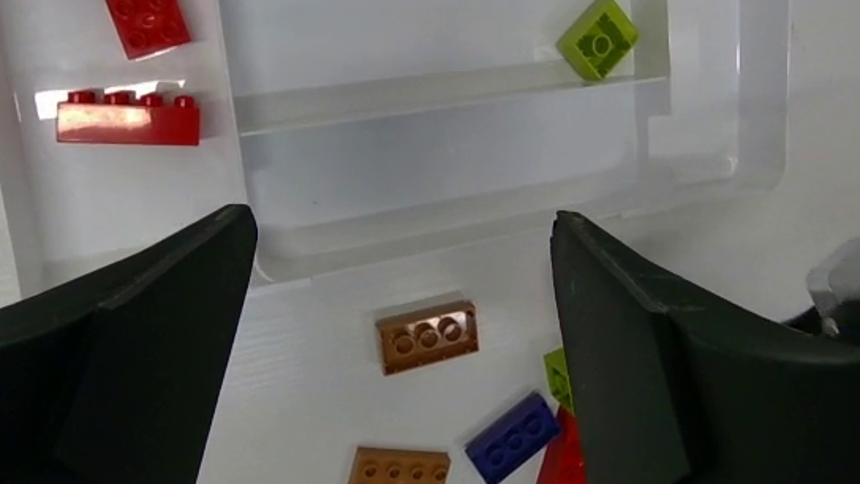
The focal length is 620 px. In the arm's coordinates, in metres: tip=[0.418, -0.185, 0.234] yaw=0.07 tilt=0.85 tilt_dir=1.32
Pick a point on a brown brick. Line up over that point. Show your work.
Brown brick: at (440, 332)
Going straight down, the gripper lands at: (284, 151)
Offset right in the picture ~ 0.095 m
Offset up in the picture ~ -0.118 m
Picture right, in the arm's axes = (cos(yaw), sin(yaw)) = (cos(0.07), sin(0.07)) = (0.998, 0.070)
Picture up, in the arm's axes = (-sin(yaw), cos(yaw)) = (-0.070, 0.998)
Move = offset right * picture right + offset up * picture up = 0.095 * (0.998, 0.070) + (-0.118) * (-0.070, 0.998) = (0.103, -0.111) m
Goal = tip + move = (0.418, -0.185) + (0.103, -0.111) = (0.521, -0.296) m
Length of the move = sqrt(0.103**2 + (-0.111)**2) = 0.151 m
Lined up before moving (within 0.02 m)? 0.151 >= 0.02, so no
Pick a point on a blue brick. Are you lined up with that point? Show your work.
Blue brick: at (527, 427)
Going straight down, the gripper lands at: (284, 151)
Offset right in the picture ~ 0.158 m
Offset up in the picture ~ -0.193 m
Picture right, in the arm's axes = (cos(yaw), sin(yaw)) = (cos(0.07), sin(0.07)) = (0.998, 0.070)
Picture up, in the arm's axes = (-sin(yaw), cos(yaw)) = (-0.070, 0.998)
Move = offset right * picture right + offset up * picture up = 0.158 * (0.998, 0.070) + (-0.193) * (-0.070, 0.998) = (0.171, -0.182) m
Goal = tip + move = (0.418, -0.185) + (0.171, -0.182) = (0.589, -0.367) m
Length of the move = sqrt(0.171**2 + (-0.182)**2) = 0.250 m
Lined up (within 0.02 m)? 0.250 >= 0.02, so no
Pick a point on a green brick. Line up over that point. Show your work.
Green brick: at (601, 37)
Going straight down, the gripper lands at: (284, 151)
Offset right in the picture ~ 0.191 m
Offset up in the picture ~ 0.068 m
Picture right, in the arm's axes = (cos(yaw), sin(yaw)) = (cos(0.07), sin(0.07)) = (0.998, 0.070)
Picture up, in the arm's axes = (-sin(yaw), cos(yaw)) = (-0.070, 0.998)
Move = offset right * picture right + offset up * picture up = 0.191 * (0.998, 0.070) + 0.068 * (-0.070, 0.998) = (0.186, 0.081) m
Goal = tip + move = (0.418, -0.185) + (0.186, 0.081) = (0.604, -0.104) m
Length of the move = sqrt(0.186**2 + 0.081**2) = 0.203 m
Lined up before moving (within 0.02 m)? 0.203 >= 0.02, so no
